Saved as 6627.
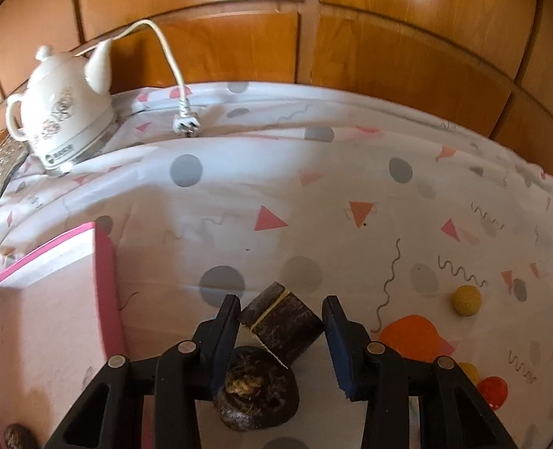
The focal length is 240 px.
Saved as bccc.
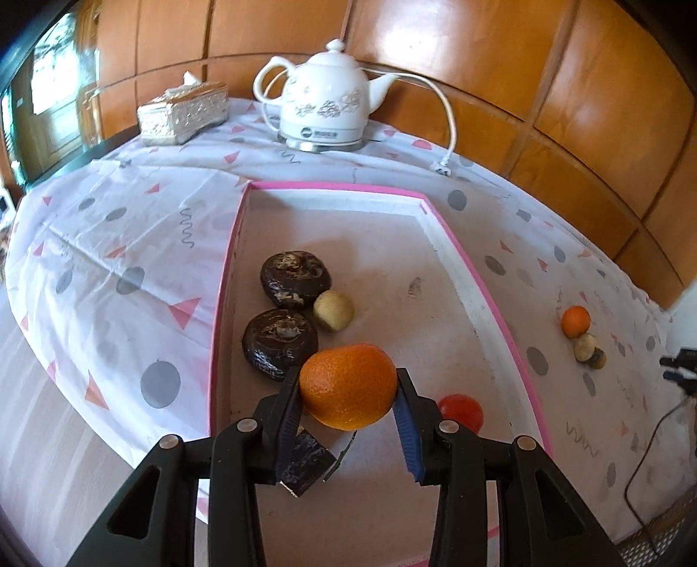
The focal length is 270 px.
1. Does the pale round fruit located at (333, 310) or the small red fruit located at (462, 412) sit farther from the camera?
the pale round fruit
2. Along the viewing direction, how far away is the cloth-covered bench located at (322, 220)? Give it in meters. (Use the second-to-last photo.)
0.193 m
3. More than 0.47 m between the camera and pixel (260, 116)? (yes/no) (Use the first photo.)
no
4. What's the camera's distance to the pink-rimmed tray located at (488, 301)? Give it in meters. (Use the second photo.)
0.184 m
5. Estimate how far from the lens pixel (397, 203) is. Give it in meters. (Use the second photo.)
0.267 m
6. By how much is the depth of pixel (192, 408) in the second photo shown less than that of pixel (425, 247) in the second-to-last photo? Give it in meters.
0.057 m
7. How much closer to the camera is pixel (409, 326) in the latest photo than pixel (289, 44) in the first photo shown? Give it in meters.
0.078 m
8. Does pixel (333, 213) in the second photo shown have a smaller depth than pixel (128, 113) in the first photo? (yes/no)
yes
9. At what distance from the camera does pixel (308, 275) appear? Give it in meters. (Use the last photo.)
0.169 m
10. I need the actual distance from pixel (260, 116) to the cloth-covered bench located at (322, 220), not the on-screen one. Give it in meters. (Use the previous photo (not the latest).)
0.173 m
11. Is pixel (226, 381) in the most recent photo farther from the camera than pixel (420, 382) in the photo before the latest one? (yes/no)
yes
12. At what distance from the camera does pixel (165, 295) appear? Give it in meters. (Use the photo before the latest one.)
0.145 m
